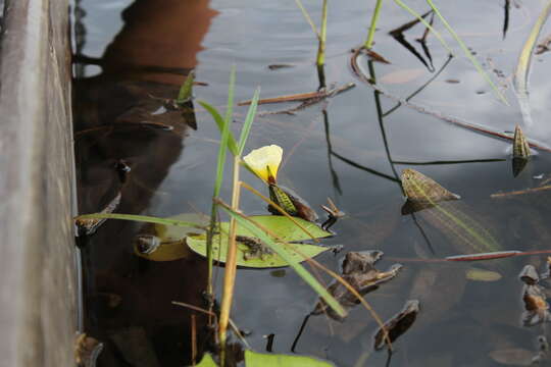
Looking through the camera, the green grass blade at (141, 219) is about 0.58 metres away.
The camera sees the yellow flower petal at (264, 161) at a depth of 0.66 metres.
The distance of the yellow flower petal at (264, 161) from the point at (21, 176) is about 0.24 metres.
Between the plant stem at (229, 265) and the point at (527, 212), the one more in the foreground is the plant stem at (229, 265).
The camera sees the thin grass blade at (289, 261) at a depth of 0.53 metres.
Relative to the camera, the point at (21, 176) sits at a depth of 0.45 metres.
